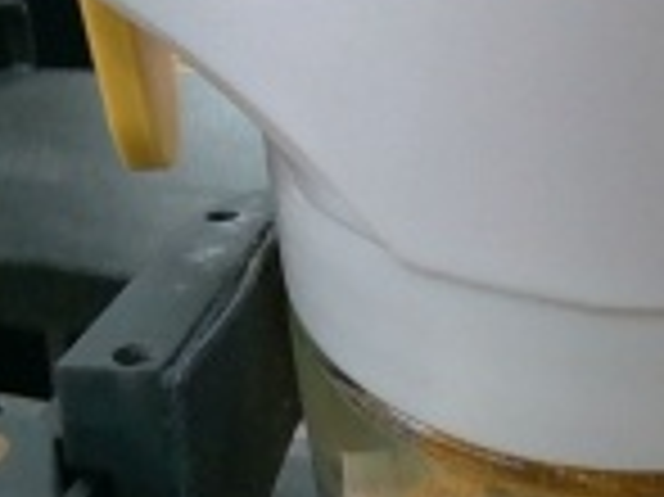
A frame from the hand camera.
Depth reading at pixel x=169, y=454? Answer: That's 77 mm.
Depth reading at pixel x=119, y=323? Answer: That's 83 mm.
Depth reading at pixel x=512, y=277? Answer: That's 63 mm.
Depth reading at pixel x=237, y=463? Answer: That's 87 mm.
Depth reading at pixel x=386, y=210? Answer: That's 65 mm.
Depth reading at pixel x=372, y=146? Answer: That's 62 mm.
